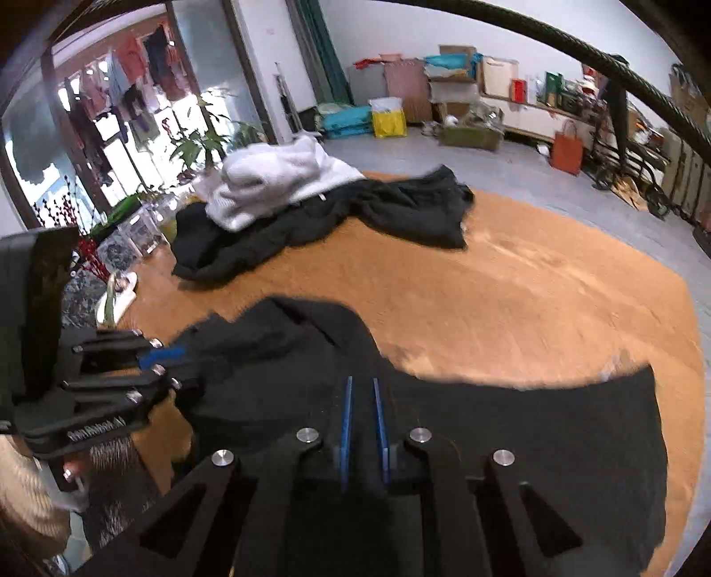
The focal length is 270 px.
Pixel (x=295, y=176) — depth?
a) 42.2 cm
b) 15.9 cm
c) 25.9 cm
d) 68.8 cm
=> a
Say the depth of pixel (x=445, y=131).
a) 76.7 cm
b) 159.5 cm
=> b
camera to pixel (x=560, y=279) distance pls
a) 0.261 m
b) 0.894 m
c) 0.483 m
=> a
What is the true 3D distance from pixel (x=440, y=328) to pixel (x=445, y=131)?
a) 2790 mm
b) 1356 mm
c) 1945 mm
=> c
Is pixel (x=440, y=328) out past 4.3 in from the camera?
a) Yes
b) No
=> a
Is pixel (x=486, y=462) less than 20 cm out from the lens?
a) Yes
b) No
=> a
